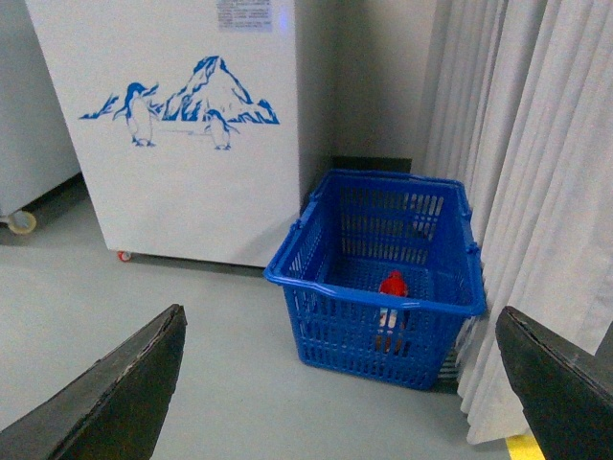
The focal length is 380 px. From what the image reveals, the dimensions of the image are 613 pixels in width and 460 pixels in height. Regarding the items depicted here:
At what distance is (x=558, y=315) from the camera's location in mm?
433

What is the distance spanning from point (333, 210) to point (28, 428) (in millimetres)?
888

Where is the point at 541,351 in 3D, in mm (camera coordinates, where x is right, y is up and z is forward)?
(51, -25, 83)

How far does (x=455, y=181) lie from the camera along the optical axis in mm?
881

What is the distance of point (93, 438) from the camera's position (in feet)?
0.214

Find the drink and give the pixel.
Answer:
(393, 285)

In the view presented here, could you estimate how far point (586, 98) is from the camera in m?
0.362

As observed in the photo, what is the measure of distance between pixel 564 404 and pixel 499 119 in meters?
0.587

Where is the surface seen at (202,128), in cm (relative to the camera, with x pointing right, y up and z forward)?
(-20.9, 21.2, 76.4)

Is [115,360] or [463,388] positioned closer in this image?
[115,360]

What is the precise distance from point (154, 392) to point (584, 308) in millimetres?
470

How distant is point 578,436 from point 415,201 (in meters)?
0.881

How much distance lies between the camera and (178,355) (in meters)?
0.095

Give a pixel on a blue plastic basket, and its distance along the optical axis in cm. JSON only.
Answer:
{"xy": [287, 276], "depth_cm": 68.7}

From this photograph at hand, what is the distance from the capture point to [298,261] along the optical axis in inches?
29.31

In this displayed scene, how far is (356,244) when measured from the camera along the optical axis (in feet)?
3.322

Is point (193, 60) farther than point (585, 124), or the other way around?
point (193, 60)

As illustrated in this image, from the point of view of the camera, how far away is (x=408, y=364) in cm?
68.5

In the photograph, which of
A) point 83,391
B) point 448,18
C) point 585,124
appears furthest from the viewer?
point 448,18
